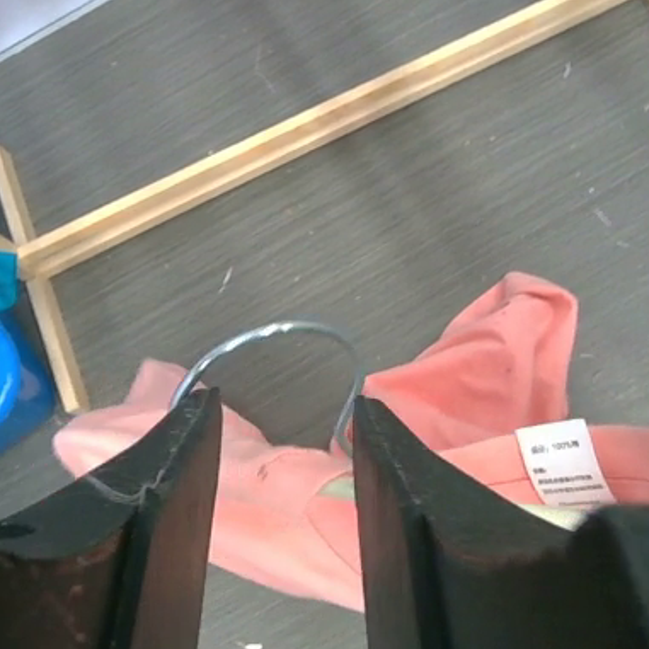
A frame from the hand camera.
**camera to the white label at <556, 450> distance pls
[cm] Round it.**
22 centimeters.

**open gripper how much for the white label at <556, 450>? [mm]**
Something like 21 millimeters.

